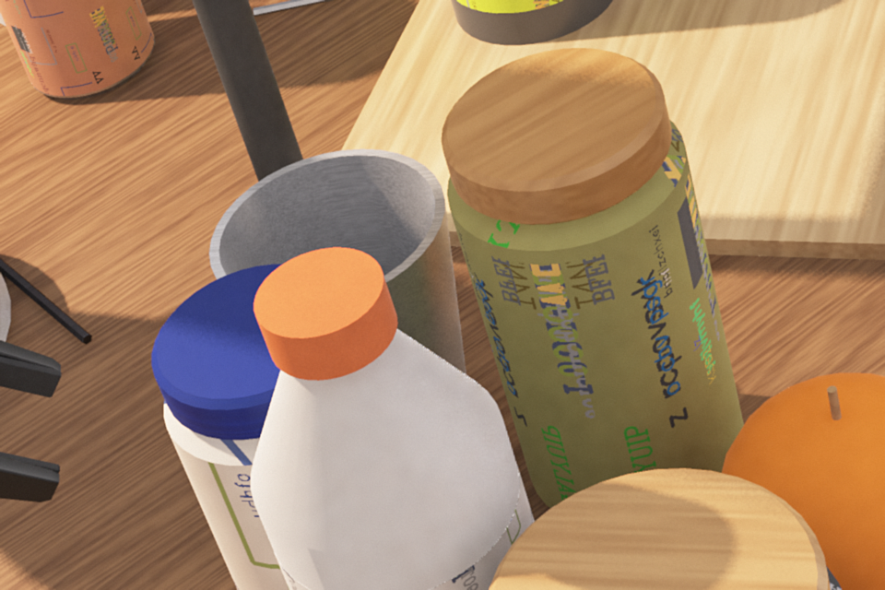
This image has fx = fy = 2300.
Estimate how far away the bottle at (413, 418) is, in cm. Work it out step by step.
True size ≈ 5.6 cm
Edge pixels: (266, 418), (501, 418)
Apparent size = 501 − 266 = 235 px
Distance from the camera = focal length × true size / apparent size = 2300 × 5.6 / 235 = 54.8 cm
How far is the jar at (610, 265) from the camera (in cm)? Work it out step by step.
True size ≈ 6.4 cm
Edge pixels: (476, 294), (705, 246)
Apparent size = √((705 − 476)² + (294 − 246)²) = 234 px
Distance from the camera = focal length × true size / apparent size = 2300 × 6.4 / 234 = 62.9 cm
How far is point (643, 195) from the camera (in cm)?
60.0
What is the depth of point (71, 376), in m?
0.788
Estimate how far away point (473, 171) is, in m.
0.598
